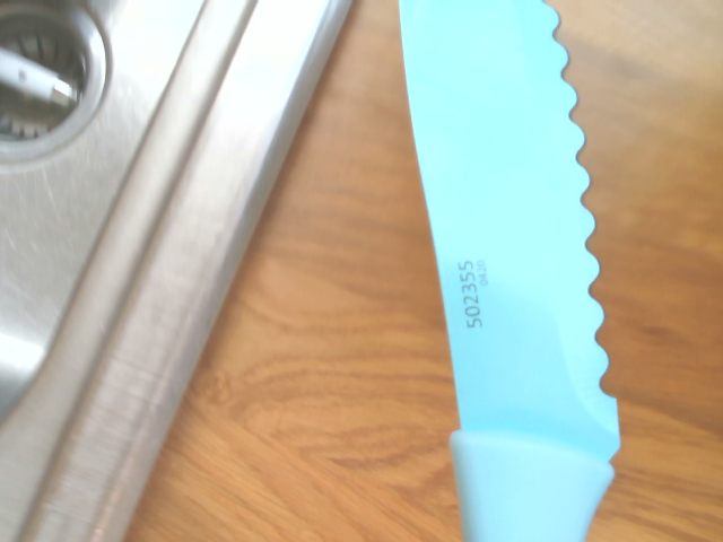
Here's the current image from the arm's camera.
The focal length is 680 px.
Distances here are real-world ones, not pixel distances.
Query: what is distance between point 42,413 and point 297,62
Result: Roughly 13.0 centimeters in a straight line.
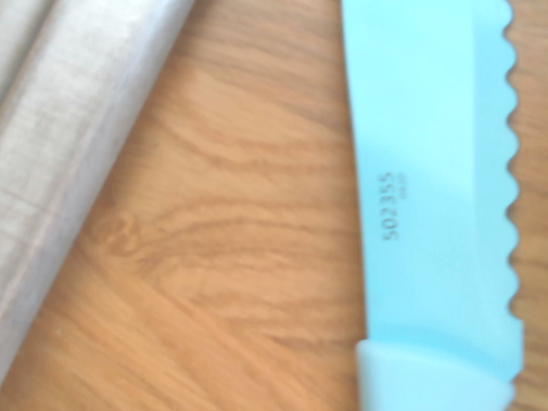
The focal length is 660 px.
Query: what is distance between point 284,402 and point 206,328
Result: Roughly 2.4 centimeters in a straight line.
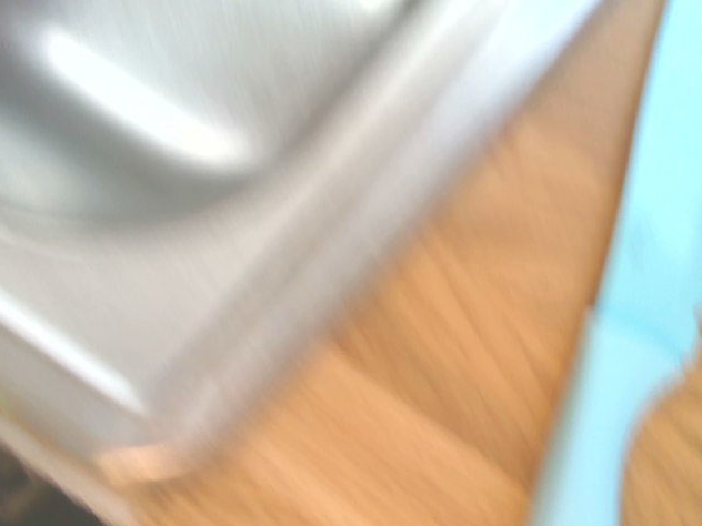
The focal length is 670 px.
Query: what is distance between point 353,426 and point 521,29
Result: Roughly 13.5 centimeters in a straight line.
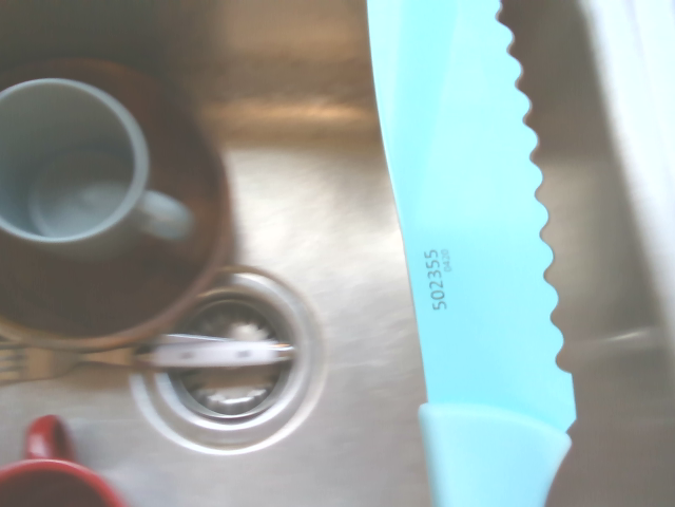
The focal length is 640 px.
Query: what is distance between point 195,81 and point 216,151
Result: Roughly 8.0 centimeters in a straight line.
